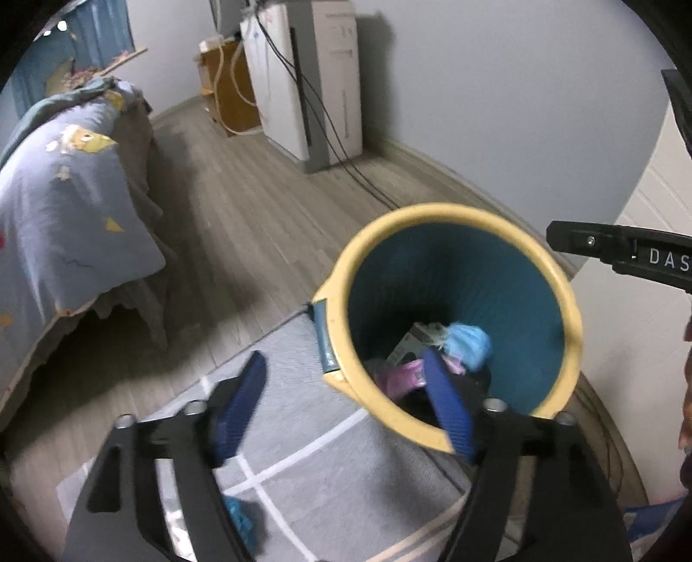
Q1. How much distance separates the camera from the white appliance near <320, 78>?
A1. Estimated at 22.6 in.

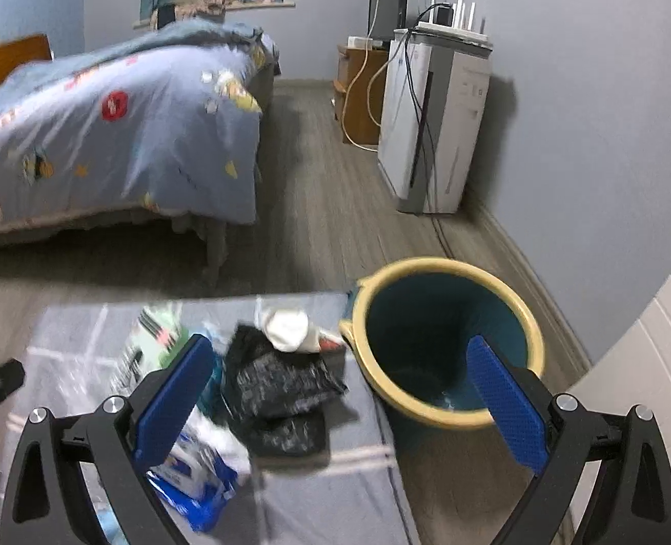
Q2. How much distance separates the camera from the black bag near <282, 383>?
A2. Estimated at 11.8 in.

